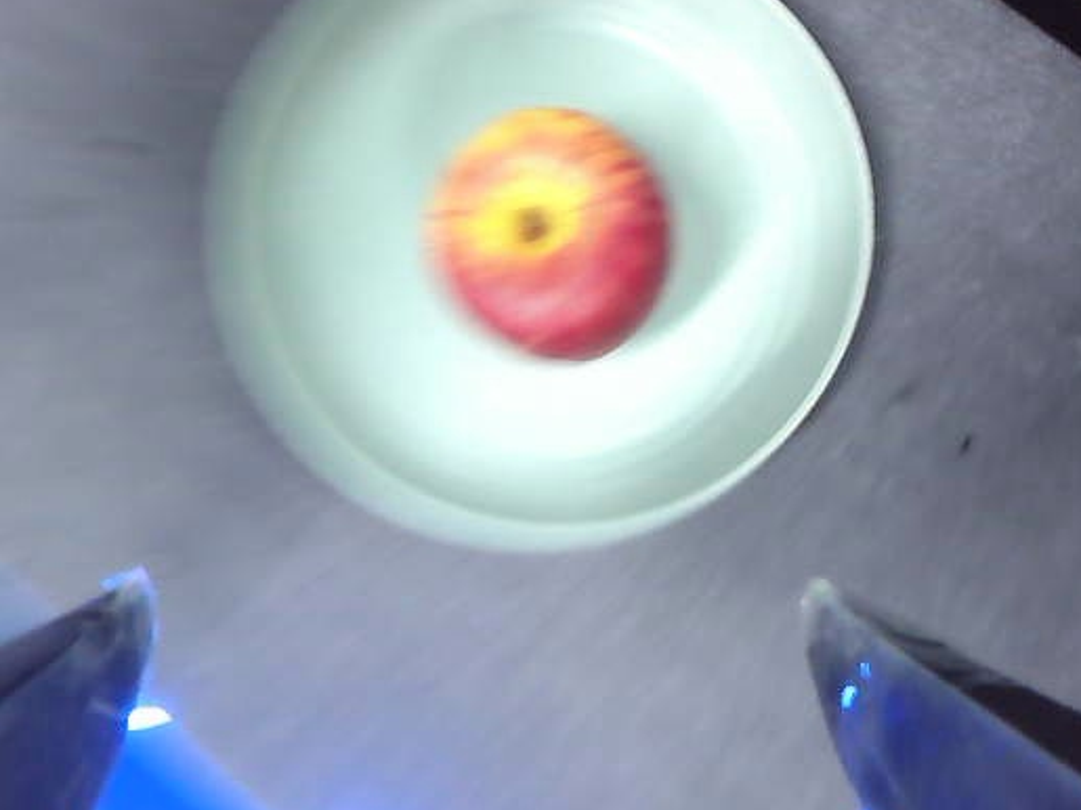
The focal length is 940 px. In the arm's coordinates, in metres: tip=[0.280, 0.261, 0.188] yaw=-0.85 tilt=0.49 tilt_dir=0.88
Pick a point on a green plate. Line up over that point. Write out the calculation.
Green plate: at (448, 28)
Going straight down, the gripper lands at: (523, 566)
Offset right in the picture: about -0.026 m
Offset up in the picture: about 0.178 m
Picture right, in the arm's axes = (cos(yaw), sin(yaw)) = (cos(-0.85), sin(-0.85)) = (0.660, -0.751)
Picture up, in the arm's axes = (-sin(yaw), cos(yaw)) = (0.751, 0.660)
Move = offset right * picture right + offset up * picture up = -0.026 * (0.660, -0.751) + 0.178 * (0.751, 0.660) = (0.117, 0.137) m
Goal = tip + move = (0.280, 0.261) + (0.117, 0.137) = (0.397, 0.398) m
Distance to move = sqrt(0.117^2 + 0.137^2) = 0.180 m
Lined up already (within 0.02 m)? 0.180 >= 0.02, so no
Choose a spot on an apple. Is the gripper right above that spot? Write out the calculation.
Apple: at (548, 217)
Going straight down, the gripper lands at: (523, 566)
Offset right in the picture: about 0.007 m
Offset up in the picture: about 0.093 m
Picture right, in the arm's axes = (cos(yaw), sin(yaw)) = (cos(-0.85), sin(-0.85)) = (0.660, -0.751)
Picture up, in the arm's axes = (-sin(yaw), cos(yaw)) = (0.751, 0.660)
Move = offset right * picture right + offset up * picture up = 0.007 * (0.660, -0.751) + 0.093 * (0.751, 0.660) = (0.074, 0.056) m
Goal = tip + move = (0.280, 0.261) + (0.074, 0.056) = (0.354, 0.317) m
Distance to move = sqrt(0.074^2 + 0.056^2) = 0.093 m
Lined up (within 0.02 m)? 0.093 >= 0.02, so no
